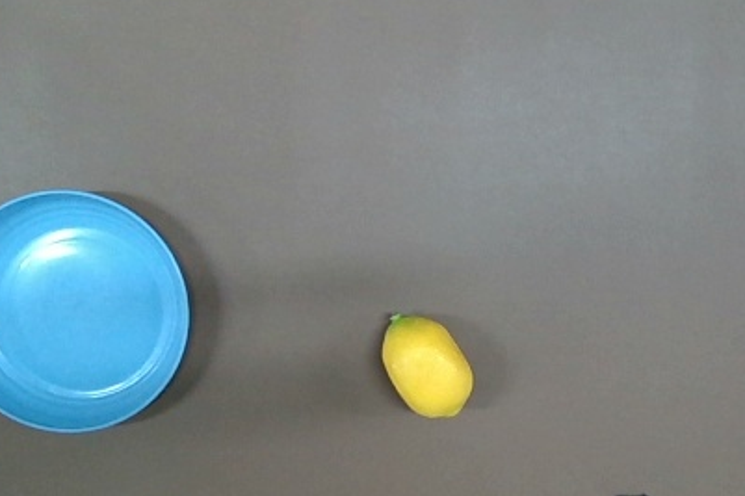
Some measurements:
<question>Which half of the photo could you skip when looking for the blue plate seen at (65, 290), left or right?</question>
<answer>Right</answer>
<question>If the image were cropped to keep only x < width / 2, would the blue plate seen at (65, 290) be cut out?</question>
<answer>No</answer>
